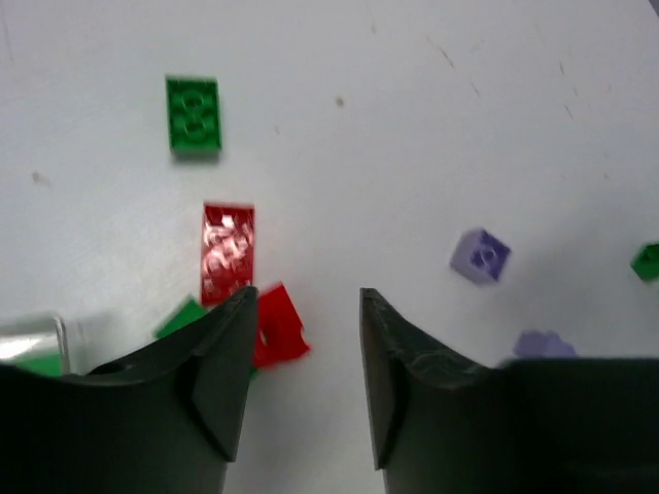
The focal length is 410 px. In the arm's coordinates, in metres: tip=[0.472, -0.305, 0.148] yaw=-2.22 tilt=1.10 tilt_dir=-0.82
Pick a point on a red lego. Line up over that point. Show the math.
Red lego: pixel (228, 236)
Where the gripper would land: (261, 307)
Gap right in the picture: about -0.022 m
Gap up in the picture: about 0.044 m
Picture right, in the arm's axes = (cos(yaw), sin(yaw)) = (cos(-2.22), sin(-2.22)) = (-0.605, -0.797)
Picture up, in the arm's axes = (-sin(yaw), cos(yaw)) = (0.797, -0.605)
Move = gap right * picture right + gap up * picture up = -0.022 * (-0.605, -0.797) + 0.044 * (0.797, -0.605) = (0.048, -0.009) m
Target = tip + move = (0.472, -0.305) + (0.048, -0.009) = (0.520, -0.314) m
Distance to move = sqrt(0.048^2 + (-0.009)^2) = 0.049 m
Lined up before the move (within 0.02 m)? 0.049 >= 0.02, so no
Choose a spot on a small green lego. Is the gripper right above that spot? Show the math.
Small green lego: pixel (646, 261)
Where the gripper would land: (261, 307)
Gap right in the picture: about 0.352 m
Gap up in the picture: about 0.047 m
Picture right, in the arm's axes = (cos(yaw), sin(yaw)) = (cos(-2.22), sin(-2.22)) = (-0.605, -0.797)
Picture up, in the arm's axes = (-sin(yaw), cos(yaw)) = (0.797, -0.605)
Move = gap right * picture right + gap up * picture up = 0.352 * (-0.605, -0.797) + 0.047 * (0.797, -0.605) = (-0.176, -0.309) m
Target = tip + move = (0.472, -0.305) + (-0.176, -0.309) = (0.296, -0.614) m
Distance to move = sqrt((-0.176)^2 + (-0.309)^2) = 0.356 m
Lined up (within 0.02 m)? 0.356 >= 0.02, so no
